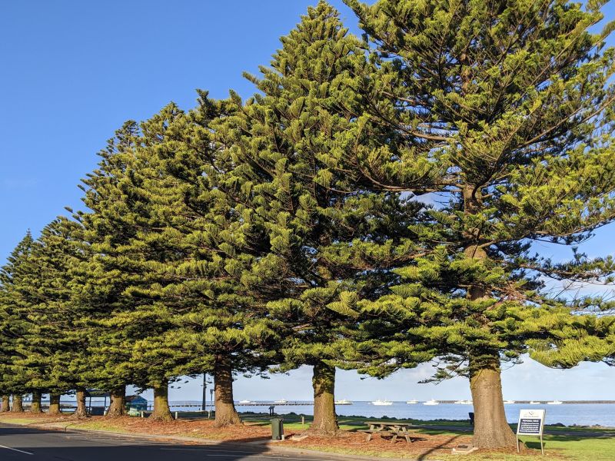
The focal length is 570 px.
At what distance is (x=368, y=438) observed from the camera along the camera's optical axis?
18.6 meters

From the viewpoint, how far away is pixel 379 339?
17.7 m

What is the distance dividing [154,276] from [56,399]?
96.5ft

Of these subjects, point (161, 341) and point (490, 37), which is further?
point (161, 341)

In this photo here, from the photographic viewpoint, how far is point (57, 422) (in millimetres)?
37844

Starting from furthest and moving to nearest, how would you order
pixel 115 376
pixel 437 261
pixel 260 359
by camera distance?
pixel 115 376, pixel 260 359, pixel 437 261

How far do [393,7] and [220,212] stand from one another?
40.4 feet

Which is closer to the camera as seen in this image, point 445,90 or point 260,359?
point 445,90

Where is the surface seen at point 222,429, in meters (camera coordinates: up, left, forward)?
(-8.61, 3.68, 24.84)

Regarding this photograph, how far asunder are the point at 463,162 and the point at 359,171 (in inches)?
121

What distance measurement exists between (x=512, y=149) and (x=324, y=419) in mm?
11500

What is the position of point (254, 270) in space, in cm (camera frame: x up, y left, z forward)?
(-138, 184, 1998)

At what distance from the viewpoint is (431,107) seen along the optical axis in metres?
18.3

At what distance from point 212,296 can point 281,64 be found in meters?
10.3

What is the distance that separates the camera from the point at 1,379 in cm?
5244

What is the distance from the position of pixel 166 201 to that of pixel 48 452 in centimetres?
1309

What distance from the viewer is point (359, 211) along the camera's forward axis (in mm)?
18734

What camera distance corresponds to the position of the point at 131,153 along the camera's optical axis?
39875 mm

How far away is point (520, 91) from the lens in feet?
54.3

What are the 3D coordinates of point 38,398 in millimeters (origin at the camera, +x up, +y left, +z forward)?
(-15881, 25403, 54219)

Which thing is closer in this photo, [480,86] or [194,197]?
[480,86]

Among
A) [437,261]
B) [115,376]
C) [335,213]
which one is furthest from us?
[115,376]

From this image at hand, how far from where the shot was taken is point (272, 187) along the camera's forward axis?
20078 millimetres
